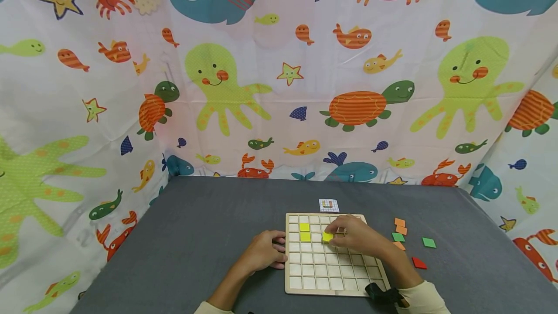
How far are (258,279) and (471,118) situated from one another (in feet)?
2.31

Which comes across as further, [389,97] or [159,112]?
[159,112]

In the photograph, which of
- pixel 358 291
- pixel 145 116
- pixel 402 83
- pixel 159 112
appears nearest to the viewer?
pixel 358 291

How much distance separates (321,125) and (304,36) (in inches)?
9.92

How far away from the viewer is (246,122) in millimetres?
628

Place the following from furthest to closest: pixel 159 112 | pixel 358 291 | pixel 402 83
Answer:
pixel 159 112 → pixel 402 83 → pixel 358 291

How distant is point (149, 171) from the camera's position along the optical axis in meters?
0.62

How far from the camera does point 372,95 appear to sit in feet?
1.82

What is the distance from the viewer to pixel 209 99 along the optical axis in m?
0.59

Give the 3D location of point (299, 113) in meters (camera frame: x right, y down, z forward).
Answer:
(0.060, -0.137, 0.594)

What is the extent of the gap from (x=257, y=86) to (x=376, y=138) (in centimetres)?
38.4

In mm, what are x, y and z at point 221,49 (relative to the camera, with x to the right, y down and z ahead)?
(-137, -291, 513)

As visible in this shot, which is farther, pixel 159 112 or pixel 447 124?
pixel 159 112

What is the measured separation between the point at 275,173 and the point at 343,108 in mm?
330

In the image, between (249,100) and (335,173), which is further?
(335,173)

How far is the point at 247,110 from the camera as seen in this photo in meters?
0.60

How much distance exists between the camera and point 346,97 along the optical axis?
0.56m

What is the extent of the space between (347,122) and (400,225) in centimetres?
34.7

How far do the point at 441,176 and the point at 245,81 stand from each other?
2.306ft

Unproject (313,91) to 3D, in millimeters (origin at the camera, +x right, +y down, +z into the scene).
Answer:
(94, -195, 561)

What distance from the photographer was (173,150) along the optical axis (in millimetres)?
732

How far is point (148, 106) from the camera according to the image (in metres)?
0.59

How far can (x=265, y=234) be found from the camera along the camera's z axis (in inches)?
18.94
